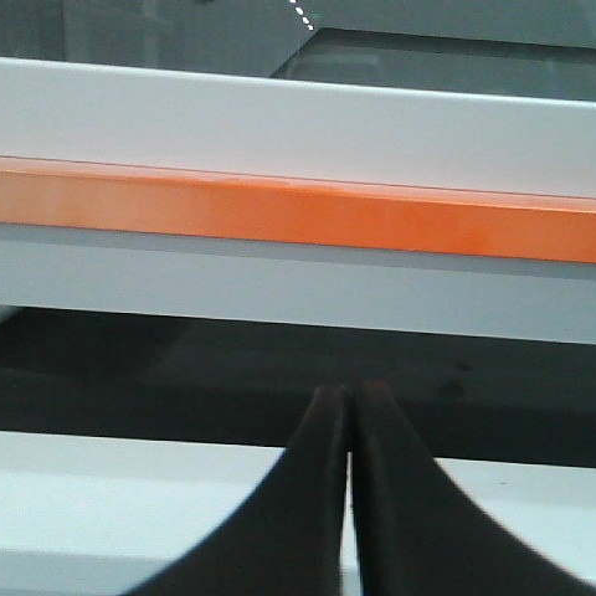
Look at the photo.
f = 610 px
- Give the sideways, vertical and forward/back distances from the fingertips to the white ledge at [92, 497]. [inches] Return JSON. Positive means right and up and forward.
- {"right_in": -4.0, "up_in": -4.1, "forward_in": 3.8}
